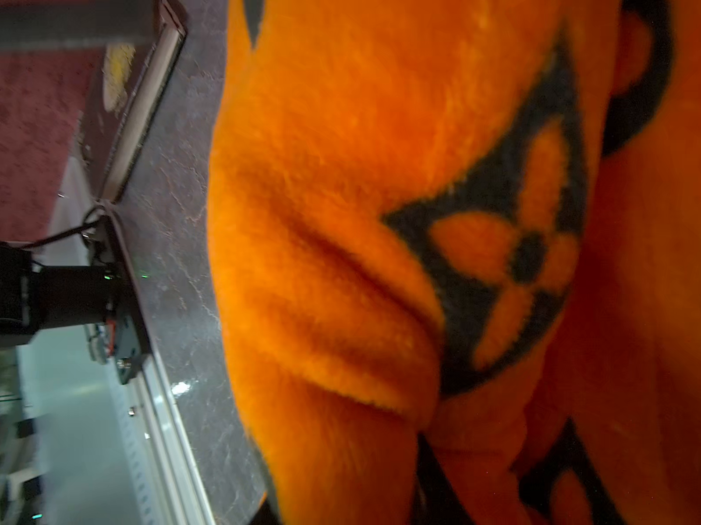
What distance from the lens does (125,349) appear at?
0.329 m

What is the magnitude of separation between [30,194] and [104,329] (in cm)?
37.1

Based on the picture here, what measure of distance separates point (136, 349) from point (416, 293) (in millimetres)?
358

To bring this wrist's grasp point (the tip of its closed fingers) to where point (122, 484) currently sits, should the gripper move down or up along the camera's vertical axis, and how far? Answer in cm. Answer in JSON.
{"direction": "down", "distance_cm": 19.0}

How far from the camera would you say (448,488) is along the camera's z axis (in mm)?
64

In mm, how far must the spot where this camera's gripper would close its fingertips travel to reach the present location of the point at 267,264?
64

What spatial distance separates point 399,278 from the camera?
6.2 cm

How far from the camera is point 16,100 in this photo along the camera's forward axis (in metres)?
0.433

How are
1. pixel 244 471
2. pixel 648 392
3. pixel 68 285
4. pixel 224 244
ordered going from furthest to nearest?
pixel 68 285
pixel 244 471
pixel 648 392
pixel 224 244

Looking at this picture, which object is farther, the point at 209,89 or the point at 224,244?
the point at 209,89

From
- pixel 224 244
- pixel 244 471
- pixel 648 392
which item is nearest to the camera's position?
pixel 224 244

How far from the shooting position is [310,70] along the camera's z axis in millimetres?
53

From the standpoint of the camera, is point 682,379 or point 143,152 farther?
point 143,152

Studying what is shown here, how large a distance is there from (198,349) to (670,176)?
0.990 feet

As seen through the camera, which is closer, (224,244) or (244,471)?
(224,244)

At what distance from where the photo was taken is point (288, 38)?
0.176 ft

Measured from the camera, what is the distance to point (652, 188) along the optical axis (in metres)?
0.073

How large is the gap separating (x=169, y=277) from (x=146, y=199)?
9.6cm

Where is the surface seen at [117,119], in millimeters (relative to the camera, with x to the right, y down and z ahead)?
(-255, -147, 327)

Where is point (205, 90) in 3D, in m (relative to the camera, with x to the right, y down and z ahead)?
(-0.129, -0.143, 0.263)

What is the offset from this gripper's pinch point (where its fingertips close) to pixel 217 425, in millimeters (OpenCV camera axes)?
(-111, 75, 149)

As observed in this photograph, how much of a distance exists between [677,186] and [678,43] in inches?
1.22

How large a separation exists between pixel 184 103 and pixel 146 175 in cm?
9.7

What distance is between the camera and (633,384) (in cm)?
8.5

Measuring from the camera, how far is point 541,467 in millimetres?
101

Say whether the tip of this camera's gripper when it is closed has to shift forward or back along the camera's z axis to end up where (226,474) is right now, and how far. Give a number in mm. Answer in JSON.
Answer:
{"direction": "forward", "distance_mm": 142}

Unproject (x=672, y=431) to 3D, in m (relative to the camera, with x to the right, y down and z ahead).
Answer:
(0.090, 0.044, 0.081)
